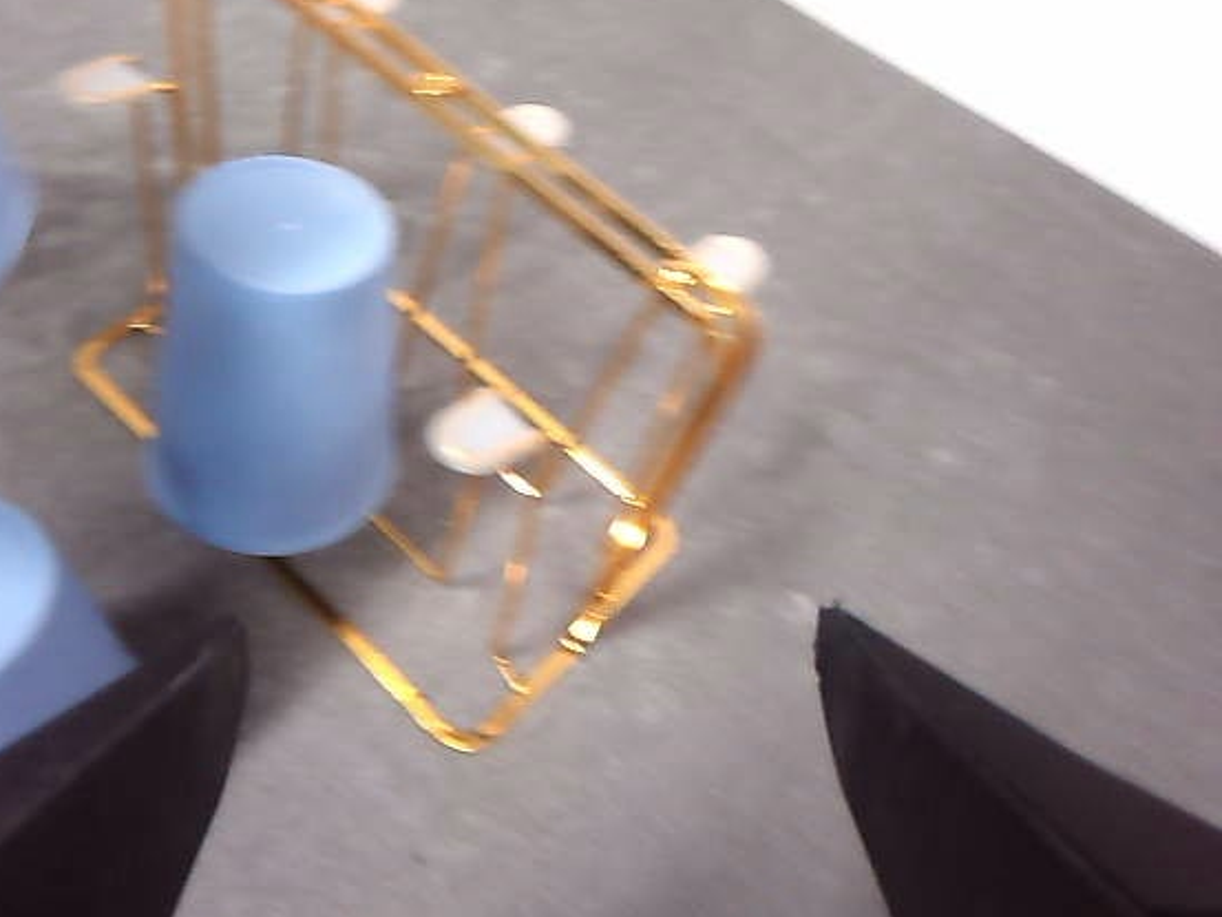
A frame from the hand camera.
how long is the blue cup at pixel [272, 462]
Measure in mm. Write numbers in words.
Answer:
one hundred twenty-four millimetres
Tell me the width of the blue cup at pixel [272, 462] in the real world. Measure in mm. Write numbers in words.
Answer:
sixty-six millimetres
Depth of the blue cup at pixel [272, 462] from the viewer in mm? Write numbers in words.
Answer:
two hundred ninety-six millimetres
